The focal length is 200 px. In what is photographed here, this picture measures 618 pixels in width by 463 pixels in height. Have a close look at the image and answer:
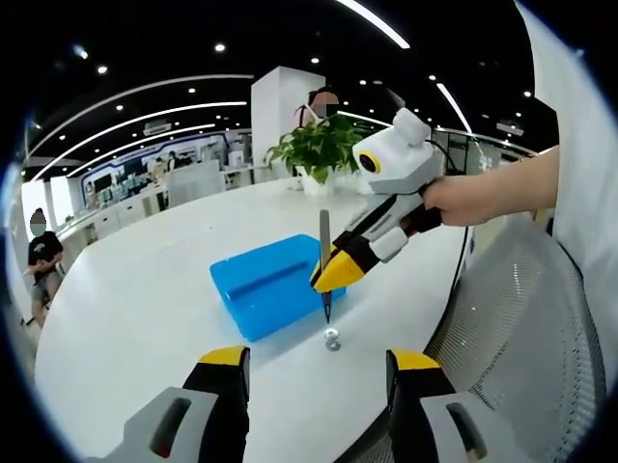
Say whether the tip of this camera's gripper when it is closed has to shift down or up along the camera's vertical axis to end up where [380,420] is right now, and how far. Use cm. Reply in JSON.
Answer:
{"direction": "down", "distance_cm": 9.4}

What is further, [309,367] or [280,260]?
[280,260]

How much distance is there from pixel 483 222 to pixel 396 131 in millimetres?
140

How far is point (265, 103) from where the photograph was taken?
8.642 ft

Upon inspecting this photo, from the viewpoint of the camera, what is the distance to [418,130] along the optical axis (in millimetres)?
150

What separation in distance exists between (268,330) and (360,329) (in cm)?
11.0

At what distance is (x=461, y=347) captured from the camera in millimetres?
184

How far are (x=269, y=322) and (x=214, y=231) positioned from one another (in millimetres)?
410

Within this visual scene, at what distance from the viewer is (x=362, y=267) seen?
0.611 feet

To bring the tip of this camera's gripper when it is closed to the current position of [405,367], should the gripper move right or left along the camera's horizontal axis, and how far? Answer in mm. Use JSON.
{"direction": "right", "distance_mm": 37}

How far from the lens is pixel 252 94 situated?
2765mm

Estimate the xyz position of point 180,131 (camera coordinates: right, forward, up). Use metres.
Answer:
(-3.439, 3.450, 2.954)

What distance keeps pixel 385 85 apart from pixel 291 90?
2.001 metres

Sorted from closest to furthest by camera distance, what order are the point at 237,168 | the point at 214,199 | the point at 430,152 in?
the point at 430,152, the point at 214,199, the point at 237,168

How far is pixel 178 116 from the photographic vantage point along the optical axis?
10.502 feet

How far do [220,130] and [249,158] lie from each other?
4.220ft

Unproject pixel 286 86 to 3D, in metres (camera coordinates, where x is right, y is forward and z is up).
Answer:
(-0.530, 2.355, 2.576)

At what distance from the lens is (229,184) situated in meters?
3.462

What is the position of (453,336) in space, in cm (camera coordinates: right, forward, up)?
(16.9, 20.3, -10.7)

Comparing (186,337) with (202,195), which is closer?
(186,337)

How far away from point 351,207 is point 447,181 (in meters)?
0.510

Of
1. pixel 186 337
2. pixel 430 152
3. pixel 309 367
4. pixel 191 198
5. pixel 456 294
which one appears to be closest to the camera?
pixel 430 152

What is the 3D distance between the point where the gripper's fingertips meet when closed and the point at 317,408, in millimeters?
91

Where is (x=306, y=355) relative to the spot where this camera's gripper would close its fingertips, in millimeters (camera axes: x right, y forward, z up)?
(-19, 87, -55)

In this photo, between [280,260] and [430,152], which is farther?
[280,260]

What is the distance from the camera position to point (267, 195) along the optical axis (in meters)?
0.867

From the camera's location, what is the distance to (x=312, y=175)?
2.404ft
